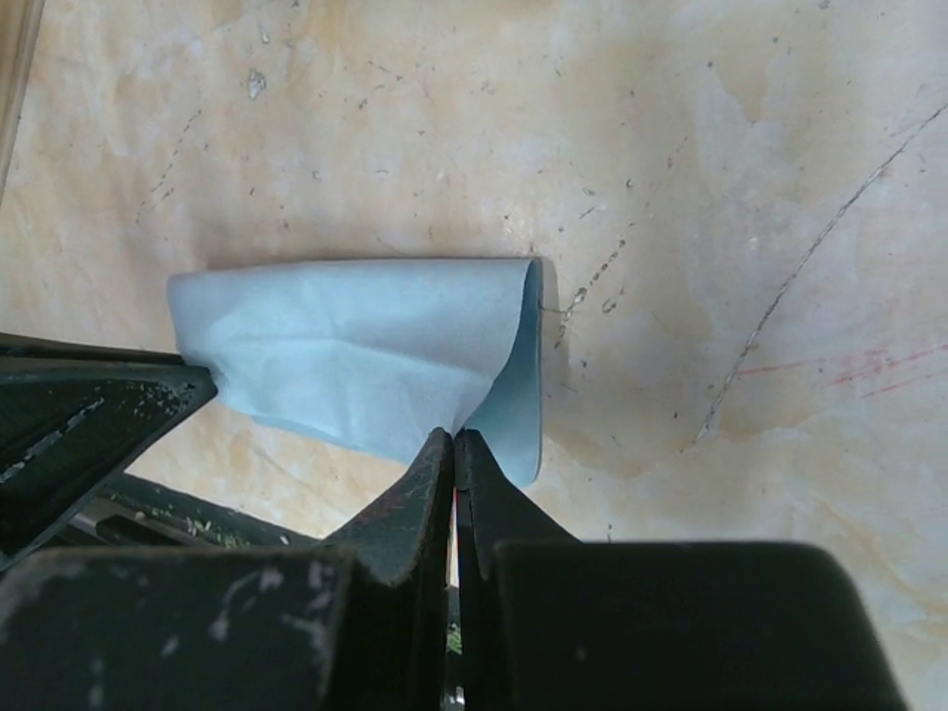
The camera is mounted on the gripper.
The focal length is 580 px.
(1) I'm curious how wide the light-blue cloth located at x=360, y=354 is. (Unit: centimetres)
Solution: It measures about 6.1 centimetres.
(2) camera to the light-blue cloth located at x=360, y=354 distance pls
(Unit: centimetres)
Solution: That's 17.8 centimetres.
